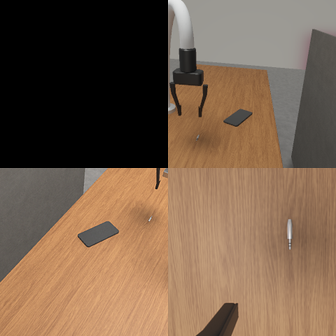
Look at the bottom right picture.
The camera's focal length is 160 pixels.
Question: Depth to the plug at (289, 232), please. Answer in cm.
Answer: 20.2 cm

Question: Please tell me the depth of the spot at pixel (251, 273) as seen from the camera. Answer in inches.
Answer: 8.8 in

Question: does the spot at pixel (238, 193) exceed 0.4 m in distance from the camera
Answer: no

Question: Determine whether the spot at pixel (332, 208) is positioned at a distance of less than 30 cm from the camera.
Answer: yes

